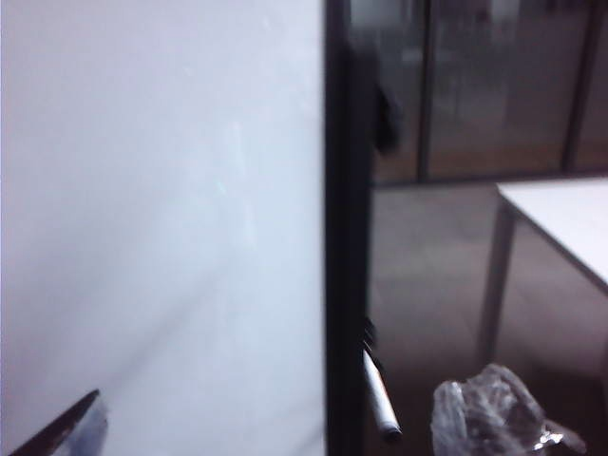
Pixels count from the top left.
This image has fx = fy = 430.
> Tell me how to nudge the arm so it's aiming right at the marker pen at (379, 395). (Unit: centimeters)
right: 6.7 and down: 24.8
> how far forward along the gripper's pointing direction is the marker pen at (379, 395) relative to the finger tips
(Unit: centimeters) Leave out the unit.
18.9
